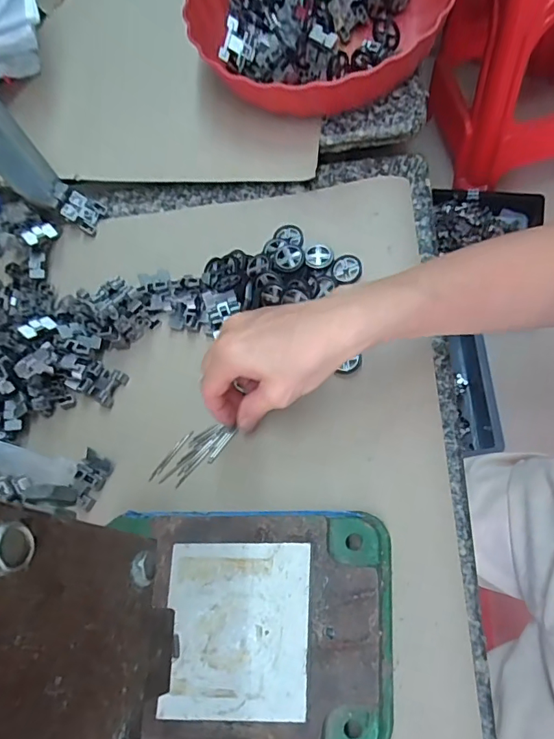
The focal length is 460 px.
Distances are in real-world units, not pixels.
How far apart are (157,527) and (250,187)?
338 mm

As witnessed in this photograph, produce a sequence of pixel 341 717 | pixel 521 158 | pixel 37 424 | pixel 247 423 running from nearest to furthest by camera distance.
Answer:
pixel 341 717 < pixel 247 423 < pixel 37 424 < pixel 521 158

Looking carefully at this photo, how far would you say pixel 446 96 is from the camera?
1164 millimetres

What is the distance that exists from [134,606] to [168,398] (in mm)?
288

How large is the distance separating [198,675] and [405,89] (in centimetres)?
52.2

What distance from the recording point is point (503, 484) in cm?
46.9

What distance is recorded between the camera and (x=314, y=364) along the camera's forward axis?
309mm

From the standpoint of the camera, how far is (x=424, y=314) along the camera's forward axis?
0.314 metres

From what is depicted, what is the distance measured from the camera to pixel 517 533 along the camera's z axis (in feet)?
1.445

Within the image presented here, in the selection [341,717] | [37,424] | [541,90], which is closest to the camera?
[341,717]

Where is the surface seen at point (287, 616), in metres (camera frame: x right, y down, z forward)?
(0.007, 0.157, 0.267)

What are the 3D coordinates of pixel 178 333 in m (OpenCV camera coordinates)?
(-0.082, -0.023, 0.448)

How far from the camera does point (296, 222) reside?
47.2 cm

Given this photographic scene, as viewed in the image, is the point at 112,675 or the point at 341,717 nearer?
the point at 112,675

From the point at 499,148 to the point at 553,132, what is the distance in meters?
0.124

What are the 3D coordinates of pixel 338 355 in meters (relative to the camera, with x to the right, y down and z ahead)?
(0.043, -0.005, 0.309)

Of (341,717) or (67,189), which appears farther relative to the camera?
(67,189)

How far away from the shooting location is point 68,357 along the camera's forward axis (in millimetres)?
432

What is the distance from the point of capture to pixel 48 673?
0.344 ft

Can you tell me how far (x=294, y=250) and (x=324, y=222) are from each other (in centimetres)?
5.4

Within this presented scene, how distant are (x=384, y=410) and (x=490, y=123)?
1.084 meters

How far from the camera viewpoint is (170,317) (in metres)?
0.453

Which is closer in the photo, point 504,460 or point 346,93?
point 346,93
